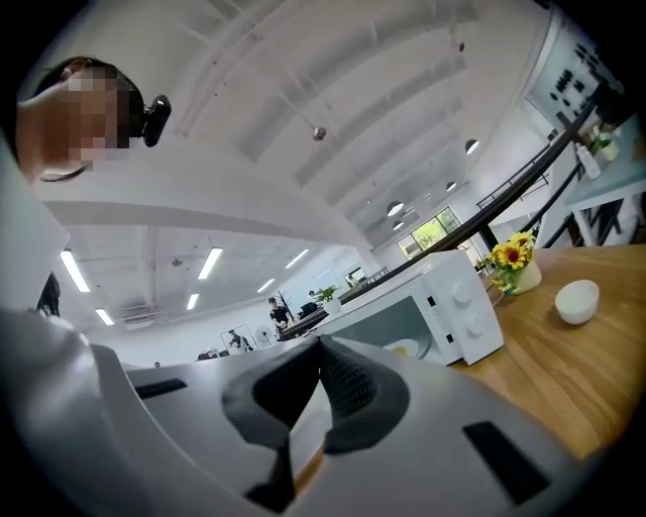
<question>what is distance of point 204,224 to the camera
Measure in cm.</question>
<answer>From the lens, point 204,224 is about 117 cm away.</answer>
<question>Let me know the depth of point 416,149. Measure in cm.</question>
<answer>From where the picture was taken, point 416,149 is about 331 cm away.</answer>
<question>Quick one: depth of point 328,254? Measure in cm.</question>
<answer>From the viewpoint of this photo, point 328,254 is 561 cm away.</answer>
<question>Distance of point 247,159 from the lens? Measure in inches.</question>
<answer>Measured from the camera, point 247,159 is 81 in away.</answer>
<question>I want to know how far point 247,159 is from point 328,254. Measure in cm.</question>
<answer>The actual distance between point 247,159 and point 328,254 is close to 408 cm.</answer>
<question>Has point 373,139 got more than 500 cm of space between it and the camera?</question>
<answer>no</answer>
